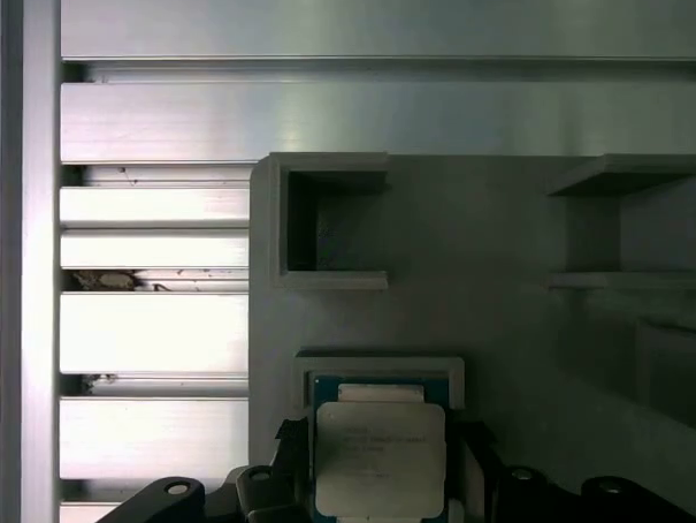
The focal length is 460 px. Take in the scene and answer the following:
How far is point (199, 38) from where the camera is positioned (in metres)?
0.17

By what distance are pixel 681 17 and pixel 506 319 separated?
133mm

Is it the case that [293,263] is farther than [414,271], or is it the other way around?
[414,271]

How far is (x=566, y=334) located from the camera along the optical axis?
163mm

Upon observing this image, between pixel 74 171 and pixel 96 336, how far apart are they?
65 mm

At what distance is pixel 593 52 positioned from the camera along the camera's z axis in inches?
6.69

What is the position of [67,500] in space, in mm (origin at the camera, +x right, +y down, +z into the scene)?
(-108, 92, 174)

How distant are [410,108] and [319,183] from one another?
0.171 feet

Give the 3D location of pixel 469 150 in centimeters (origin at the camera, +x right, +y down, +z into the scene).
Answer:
(4.6, -4.2, 16.9)

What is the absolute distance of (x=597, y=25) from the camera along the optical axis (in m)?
0.17

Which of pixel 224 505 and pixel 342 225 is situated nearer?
pixel 224 505

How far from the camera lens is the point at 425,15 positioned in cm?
17.1

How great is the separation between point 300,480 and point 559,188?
123 millimetres

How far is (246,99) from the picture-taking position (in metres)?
0.17

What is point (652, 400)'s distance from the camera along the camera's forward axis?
0.16 metres

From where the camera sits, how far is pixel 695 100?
0.551ft

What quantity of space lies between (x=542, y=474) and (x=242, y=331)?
110mm

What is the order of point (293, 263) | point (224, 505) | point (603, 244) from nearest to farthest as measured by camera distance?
point (224, 505)
point (293, 263)
point (603, 244)

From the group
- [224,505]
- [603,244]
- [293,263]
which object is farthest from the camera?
[603,244]

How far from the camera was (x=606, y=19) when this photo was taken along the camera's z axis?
0.17 meters

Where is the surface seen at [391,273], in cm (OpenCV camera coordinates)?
(1.6, 0.4, 16.4)

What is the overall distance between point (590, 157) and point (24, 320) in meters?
0.22

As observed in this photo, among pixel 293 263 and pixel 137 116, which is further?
pixel 137 116
